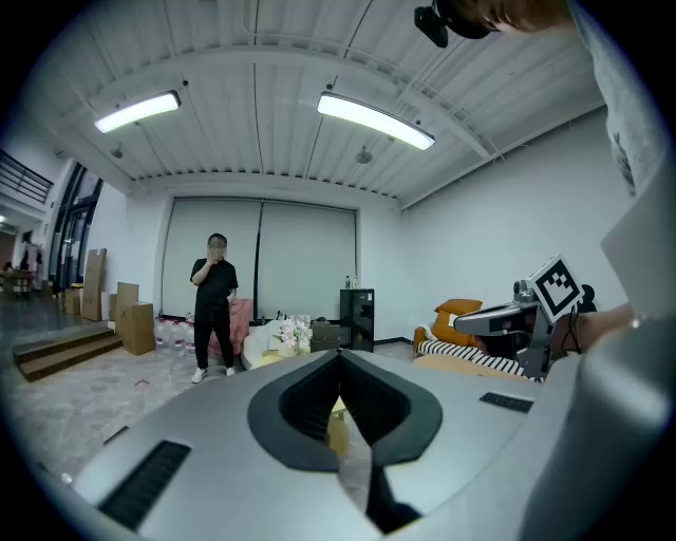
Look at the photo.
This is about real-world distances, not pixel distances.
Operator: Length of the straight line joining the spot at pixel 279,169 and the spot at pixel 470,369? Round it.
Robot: approximately 3.5 m
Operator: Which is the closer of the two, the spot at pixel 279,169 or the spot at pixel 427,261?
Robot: the spot at pixel 279,169
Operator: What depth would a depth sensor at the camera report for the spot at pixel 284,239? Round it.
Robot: approximately 2.6 m
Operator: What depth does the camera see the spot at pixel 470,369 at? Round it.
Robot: approximately 0.9 m
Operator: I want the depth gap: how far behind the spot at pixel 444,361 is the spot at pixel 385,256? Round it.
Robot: approximately 1.8 m
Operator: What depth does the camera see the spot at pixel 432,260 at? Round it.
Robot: approximately 2.6 m
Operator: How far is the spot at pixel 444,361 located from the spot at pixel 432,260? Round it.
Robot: approximately 1.9 m
